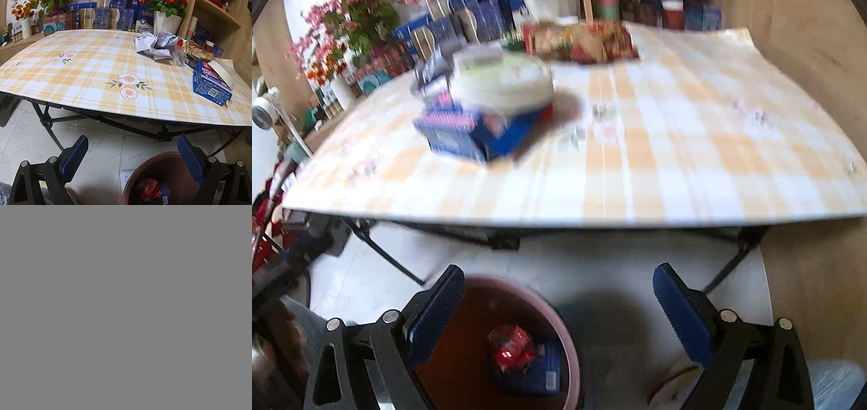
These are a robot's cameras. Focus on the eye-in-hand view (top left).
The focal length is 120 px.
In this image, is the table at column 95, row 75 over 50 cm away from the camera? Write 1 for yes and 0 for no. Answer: 0
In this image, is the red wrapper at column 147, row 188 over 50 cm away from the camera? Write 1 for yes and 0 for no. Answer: 0
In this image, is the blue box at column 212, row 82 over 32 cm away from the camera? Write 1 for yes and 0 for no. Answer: 0
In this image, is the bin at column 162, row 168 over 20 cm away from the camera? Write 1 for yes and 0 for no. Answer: 1
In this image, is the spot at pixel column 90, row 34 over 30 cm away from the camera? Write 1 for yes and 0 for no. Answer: 1
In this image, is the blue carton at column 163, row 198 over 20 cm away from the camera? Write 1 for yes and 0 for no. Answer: 1
